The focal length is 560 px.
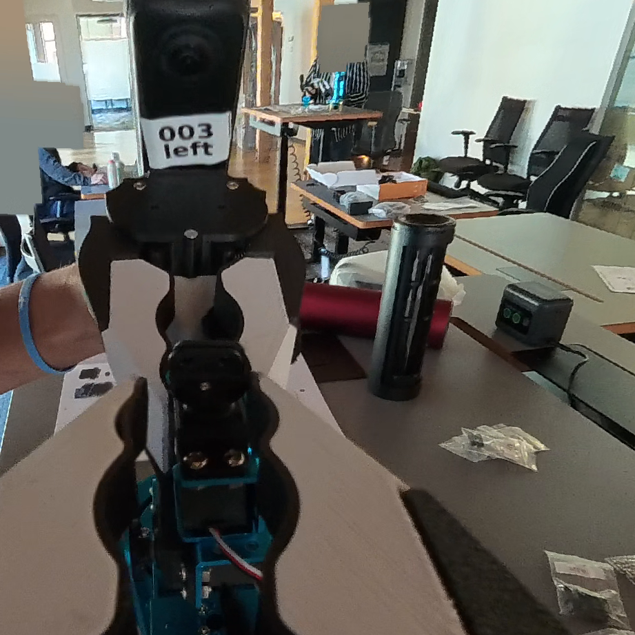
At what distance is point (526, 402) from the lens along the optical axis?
2.084 ft

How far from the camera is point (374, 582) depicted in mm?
74

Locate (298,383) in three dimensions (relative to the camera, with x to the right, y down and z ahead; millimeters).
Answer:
(-26, 80, 634)

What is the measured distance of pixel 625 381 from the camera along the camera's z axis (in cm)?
69.7

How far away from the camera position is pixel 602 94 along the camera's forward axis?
5.501 meters

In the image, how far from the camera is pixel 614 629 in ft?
1.186

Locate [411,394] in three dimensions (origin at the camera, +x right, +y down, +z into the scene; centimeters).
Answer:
(9.4, 9.0, 62.2)

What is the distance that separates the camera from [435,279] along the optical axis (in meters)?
0.583

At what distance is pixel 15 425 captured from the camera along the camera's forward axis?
0.515m

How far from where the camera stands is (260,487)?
0.105 metres

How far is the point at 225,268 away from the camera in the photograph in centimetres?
24.0
